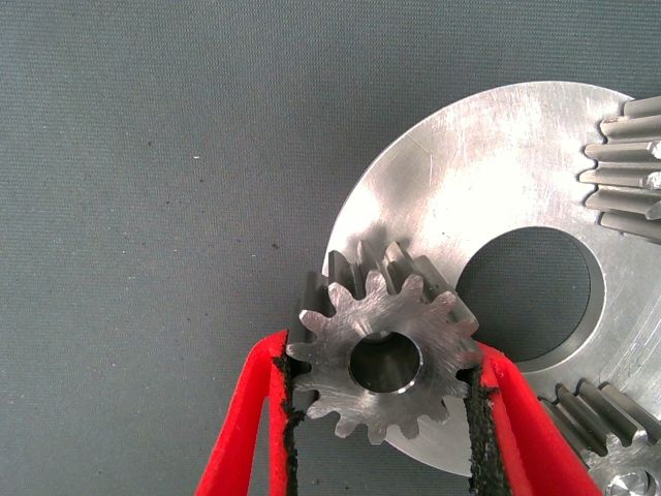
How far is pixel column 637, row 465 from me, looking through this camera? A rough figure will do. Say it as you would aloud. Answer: four inches
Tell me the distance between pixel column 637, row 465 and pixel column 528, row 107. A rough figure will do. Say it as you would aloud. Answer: four inches
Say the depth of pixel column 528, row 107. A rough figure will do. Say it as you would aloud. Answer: four inches
